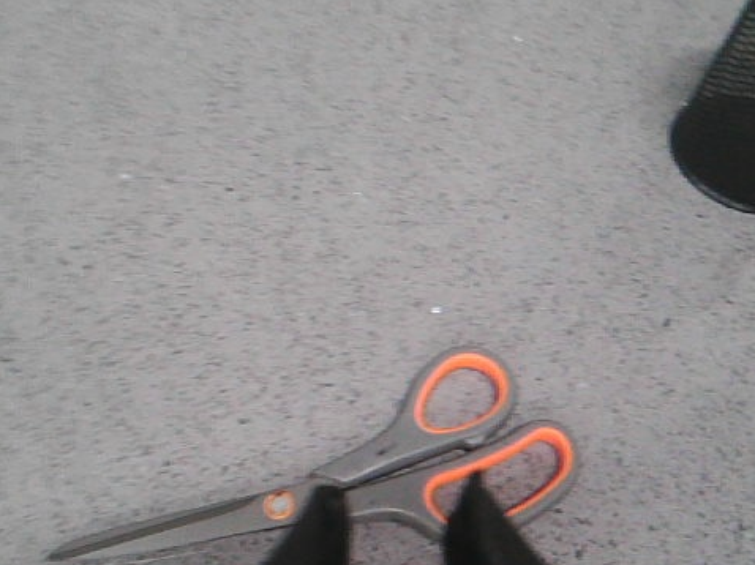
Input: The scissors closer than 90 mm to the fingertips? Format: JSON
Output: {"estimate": false}
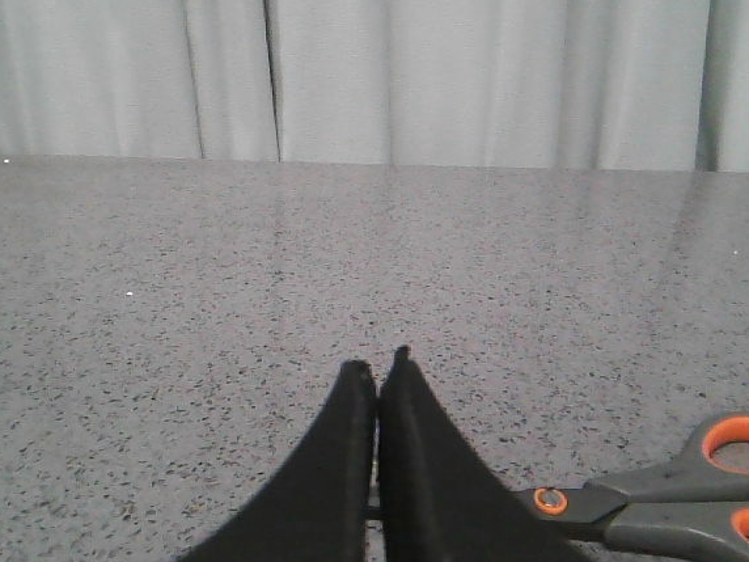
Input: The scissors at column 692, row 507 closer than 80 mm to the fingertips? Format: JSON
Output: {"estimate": false}
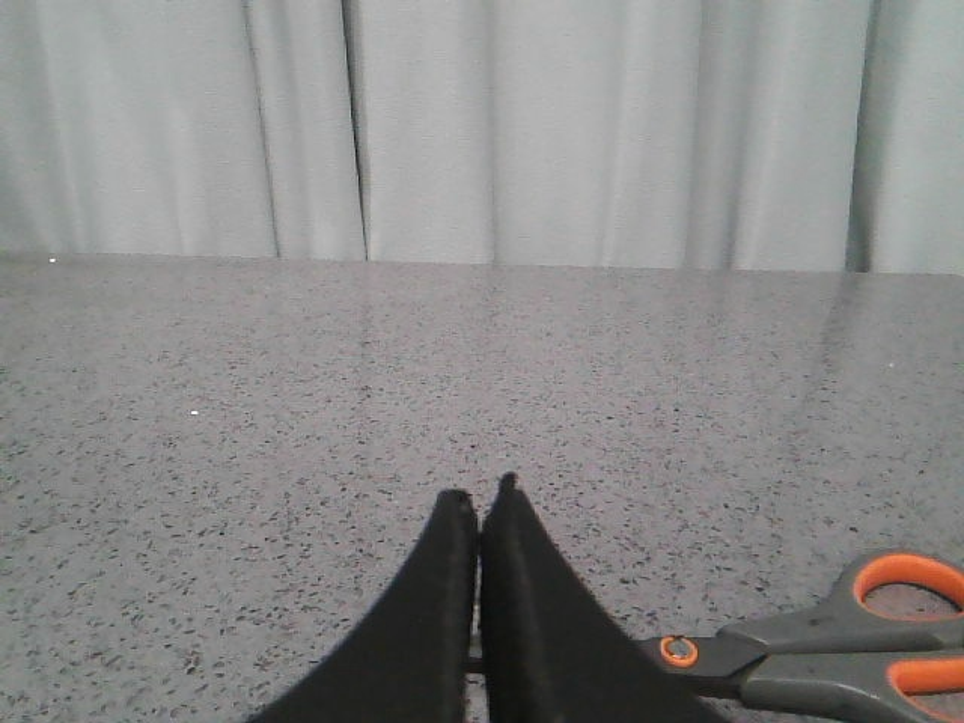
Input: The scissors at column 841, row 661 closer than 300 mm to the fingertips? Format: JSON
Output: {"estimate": true}
